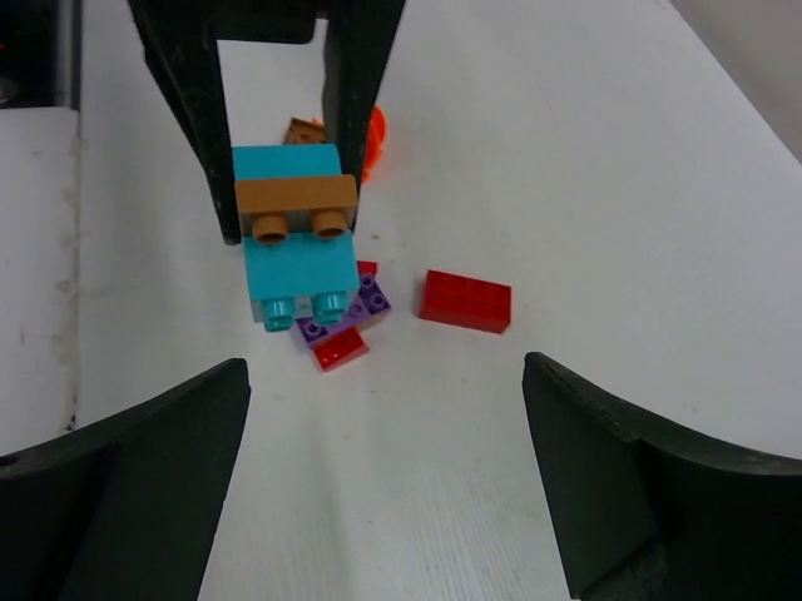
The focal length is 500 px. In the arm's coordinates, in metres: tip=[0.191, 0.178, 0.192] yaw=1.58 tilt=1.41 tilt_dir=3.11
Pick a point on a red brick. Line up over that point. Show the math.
Red brick: at (466, 301)
Spot straight below the gripper: (334, 482)
Gap right in the image ≈ 0.083 m
Gap up in the image ≈ 0.119 m
Image right, in the arm's axes = (cos(yaw), sin(yaw)) = (cos(1.58), sin(1.58)) = (-0.009, 1.000)
Image up, in the arm's axes = (-sin(yaw), cos(yaw)) = (-1.000, -0.009)
Move = gap right * image right + gap up * image up = 0.083 * (-0.009, 1.000) + 0.119 * (-1.000, -0.009) = (-0.120, 0.082) m
New position = tip + move = (0.191, 0.178) + (-0.120, 0.082) = (0.071, 0.260) m
Distance to move = sqrt((-0.120)^2 + 0.082^2) = 0.145 m
Lined up already (within 0.02 m)? 0.145 >= 0.02, so no
